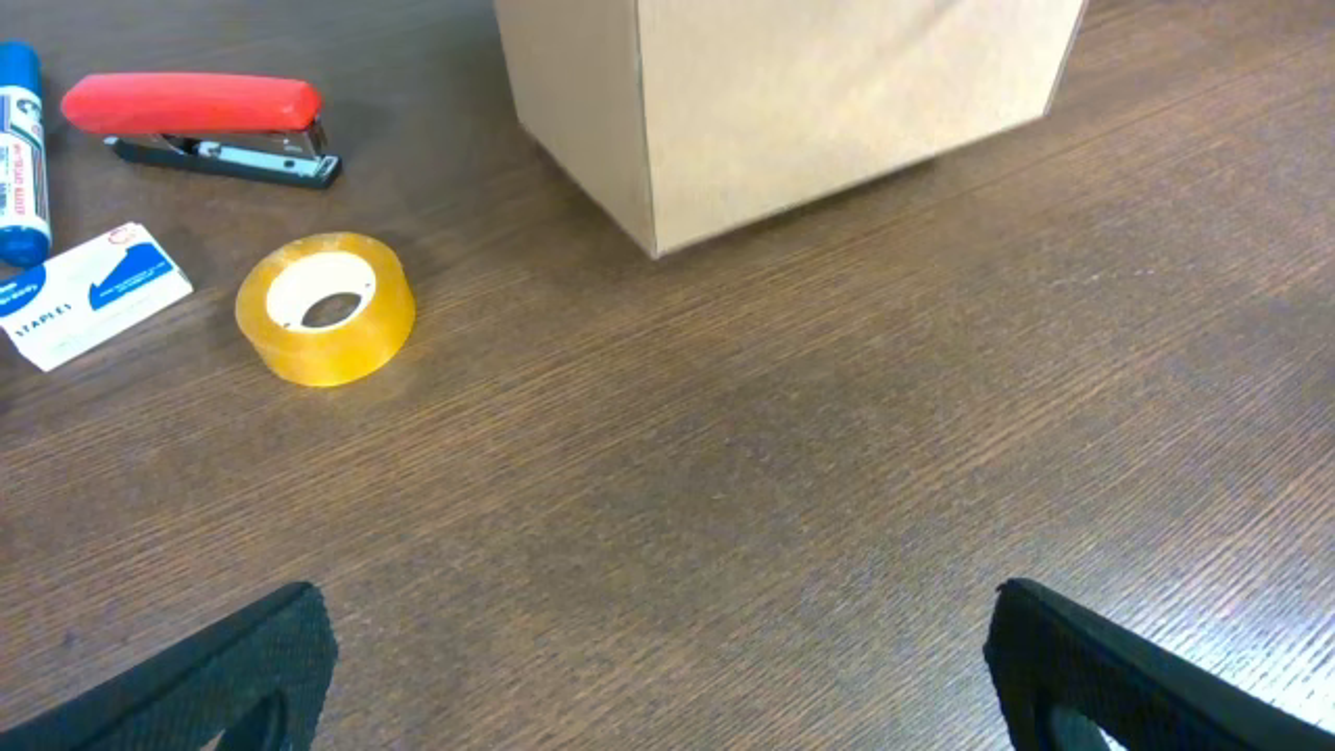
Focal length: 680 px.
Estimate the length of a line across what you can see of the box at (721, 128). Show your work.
Physical span: about 19.2 cm
Opposite edges: (526, 128), (1008, 128)
Apparent span = 1008 - 526 = 482 px
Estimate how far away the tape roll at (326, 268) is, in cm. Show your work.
Physical span: about 5.2 cm
Opposite edges: (256, 345), (401, 272)
Apparent span = sqrt((401 - 256)^2 + (345 - 272)^2) = 162 px
Distance = focal length * physical span / apparent span = 680 * 5.2 / 162 = 21.8 cm
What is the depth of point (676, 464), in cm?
22.4
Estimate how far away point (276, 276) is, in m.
0.231
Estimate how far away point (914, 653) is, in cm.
19.5
